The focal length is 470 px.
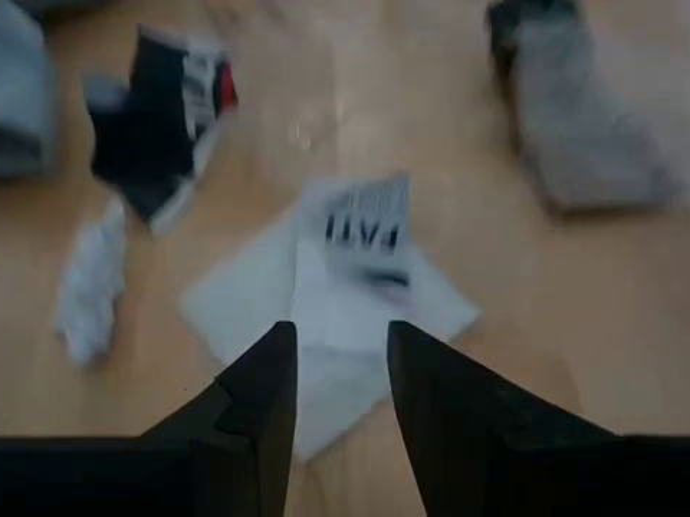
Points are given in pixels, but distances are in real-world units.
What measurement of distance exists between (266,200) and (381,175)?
0.193 ft

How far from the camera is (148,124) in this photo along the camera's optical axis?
0.703 ft

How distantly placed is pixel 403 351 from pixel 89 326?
13.6cm

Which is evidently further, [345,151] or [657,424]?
[345,151]

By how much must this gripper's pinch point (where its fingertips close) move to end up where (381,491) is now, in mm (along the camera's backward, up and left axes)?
(-50, -60, -12)

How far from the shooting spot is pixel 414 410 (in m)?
0.089

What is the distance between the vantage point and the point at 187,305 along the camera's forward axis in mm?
196

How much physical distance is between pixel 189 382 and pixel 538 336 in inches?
5.53

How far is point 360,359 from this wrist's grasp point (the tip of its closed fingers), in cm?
7.7

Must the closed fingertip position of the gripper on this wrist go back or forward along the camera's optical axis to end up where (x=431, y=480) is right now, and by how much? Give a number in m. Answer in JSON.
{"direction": "back", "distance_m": 0.028}

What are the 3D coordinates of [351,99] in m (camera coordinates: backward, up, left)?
(-0.267, 0.091, -0.003)

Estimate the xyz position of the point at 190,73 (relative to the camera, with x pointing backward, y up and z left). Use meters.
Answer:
(-0.205, 0.083, 0.070)

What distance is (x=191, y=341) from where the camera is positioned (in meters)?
0.188

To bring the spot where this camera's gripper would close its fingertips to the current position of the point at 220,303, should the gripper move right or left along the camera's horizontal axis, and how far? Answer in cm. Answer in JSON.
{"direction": "left", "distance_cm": 5.4}

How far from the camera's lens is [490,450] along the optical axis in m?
0.063

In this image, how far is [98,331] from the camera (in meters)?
0.173

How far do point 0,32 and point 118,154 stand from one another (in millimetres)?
96

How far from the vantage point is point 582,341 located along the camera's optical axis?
192mm

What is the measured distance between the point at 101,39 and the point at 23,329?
212mm

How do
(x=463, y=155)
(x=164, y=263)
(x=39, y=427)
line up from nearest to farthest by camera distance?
(x=39, y=427) < (x=164, y=263) < (x=463, y=155)

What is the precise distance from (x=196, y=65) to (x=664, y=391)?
0.231m

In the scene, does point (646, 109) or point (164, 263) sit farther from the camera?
point (646, 109)

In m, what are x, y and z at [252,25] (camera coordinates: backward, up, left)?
(-0.307, 0.157, 0.062)

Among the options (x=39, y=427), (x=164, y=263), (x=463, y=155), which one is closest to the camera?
(x=39, y=427)

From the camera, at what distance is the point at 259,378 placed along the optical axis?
74 mm

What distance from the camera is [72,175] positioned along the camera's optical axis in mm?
235

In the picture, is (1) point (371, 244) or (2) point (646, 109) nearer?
(1) point (371, 244)
